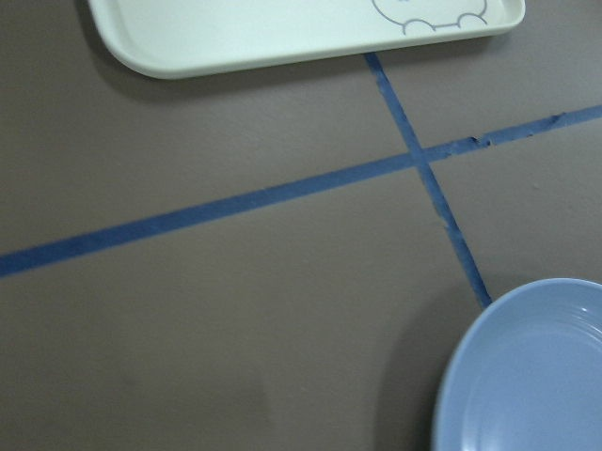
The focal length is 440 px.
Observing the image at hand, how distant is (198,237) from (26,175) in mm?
86

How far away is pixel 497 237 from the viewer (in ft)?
0.902

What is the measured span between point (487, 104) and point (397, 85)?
2.75 inches

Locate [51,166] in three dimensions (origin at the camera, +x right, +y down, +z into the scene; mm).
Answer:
(-122, -30, 213)

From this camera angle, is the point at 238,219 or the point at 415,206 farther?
the point at 415,206

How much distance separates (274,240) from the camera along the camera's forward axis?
0.766ft

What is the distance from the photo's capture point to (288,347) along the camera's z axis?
0.718 ft

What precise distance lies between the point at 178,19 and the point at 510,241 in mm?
243

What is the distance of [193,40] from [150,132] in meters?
0.064

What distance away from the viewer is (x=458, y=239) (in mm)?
266

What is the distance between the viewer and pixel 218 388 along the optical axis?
0.204m

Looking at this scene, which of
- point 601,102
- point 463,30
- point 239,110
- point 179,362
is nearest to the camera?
point 179,362

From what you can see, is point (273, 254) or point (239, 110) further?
point (239, 110)

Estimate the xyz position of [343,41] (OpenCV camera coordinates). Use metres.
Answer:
(0.027, -0.121, 0.283)

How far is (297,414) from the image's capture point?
0.211 meters

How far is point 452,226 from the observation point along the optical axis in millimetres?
268

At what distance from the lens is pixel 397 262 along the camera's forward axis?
0.820 ft

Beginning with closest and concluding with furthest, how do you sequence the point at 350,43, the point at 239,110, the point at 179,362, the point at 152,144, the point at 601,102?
the point at 179,362, the point at 152,144, the point at 239,110, the point at 350,43, the point at 601,102

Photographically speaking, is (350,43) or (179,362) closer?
(179,362)

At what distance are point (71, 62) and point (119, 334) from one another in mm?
147

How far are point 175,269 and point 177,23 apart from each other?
14.6 centimetres

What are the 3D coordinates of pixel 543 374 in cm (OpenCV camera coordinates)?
(13.9, 8.4, 25.1)

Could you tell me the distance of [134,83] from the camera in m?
0.238
